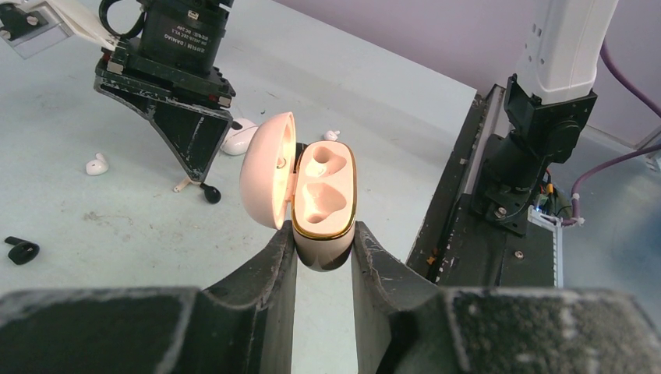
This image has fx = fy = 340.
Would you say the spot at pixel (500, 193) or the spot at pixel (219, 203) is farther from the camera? Probably the spot at pixel (500, 193).
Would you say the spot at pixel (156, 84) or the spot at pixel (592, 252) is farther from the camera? Probably the spot at pixel (592, 252).
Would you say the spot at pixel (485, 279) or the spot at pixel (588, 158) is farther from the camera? Probably the spot at pixel (588, 158).
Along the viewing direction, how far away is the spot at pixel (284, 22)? 67.8 centimeters, roughly.
